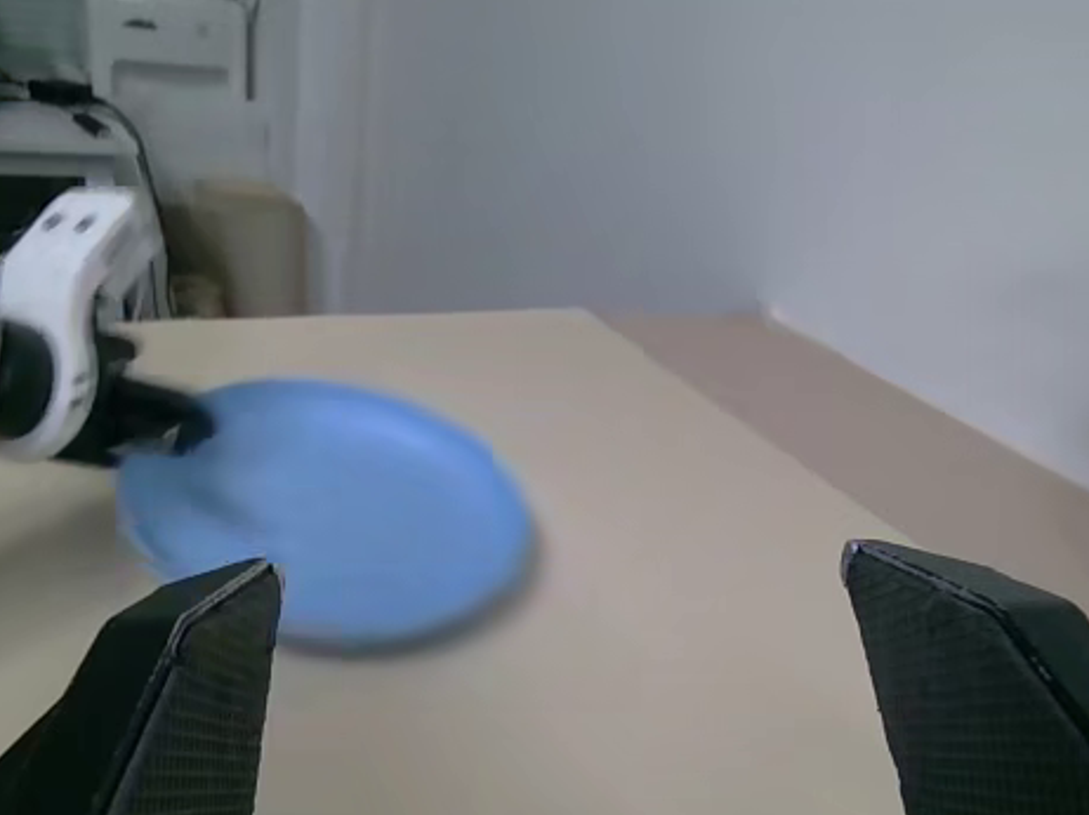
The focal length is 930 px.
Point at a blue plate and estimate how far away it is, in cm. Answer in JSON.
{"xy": [338, 505], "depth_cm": 46.7}
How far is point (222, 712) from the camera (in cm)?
8.2
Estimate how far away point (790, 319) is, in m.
0.854
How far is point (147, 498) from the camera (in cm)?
42.9
